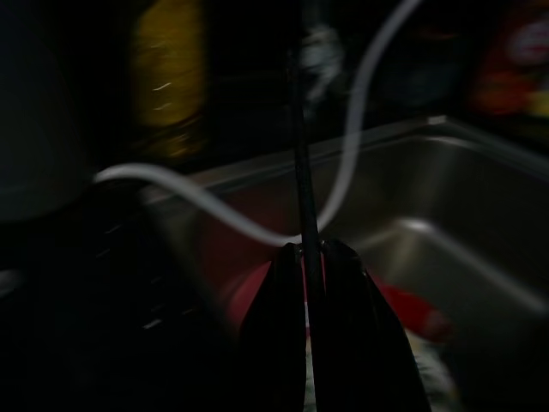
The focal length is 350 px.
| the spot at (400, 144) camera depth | 21 inches. |
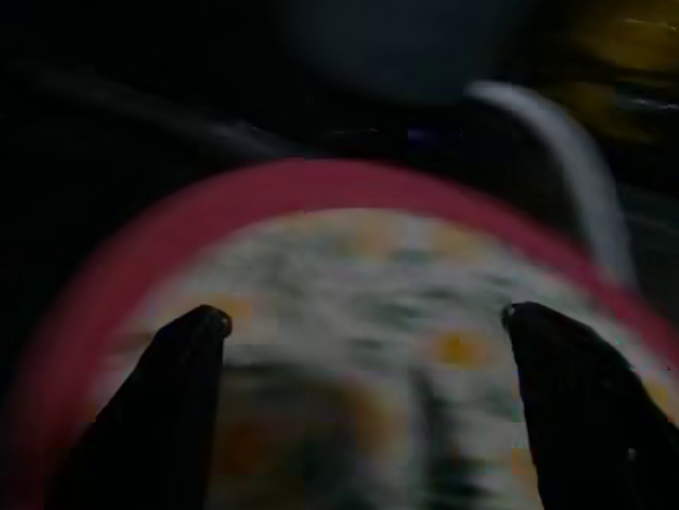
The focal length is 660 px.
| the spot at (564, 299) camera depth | 9 inches. |
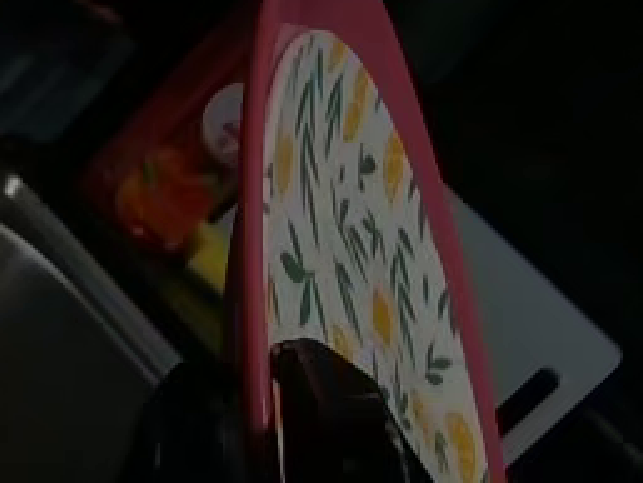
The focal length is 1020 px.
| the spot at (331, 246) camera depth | 7 inches. |
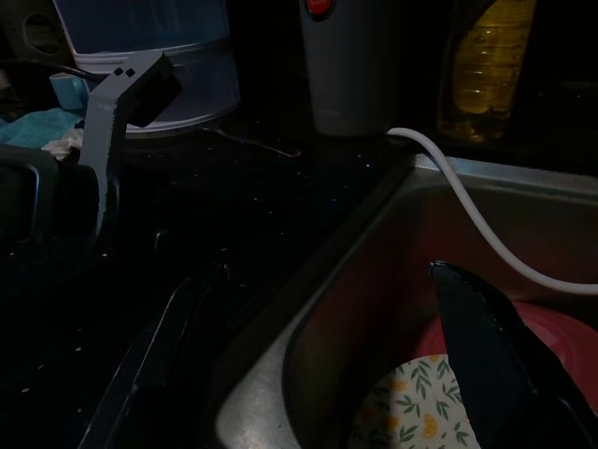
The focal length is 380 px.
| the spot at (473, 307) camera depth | 3 inches. |
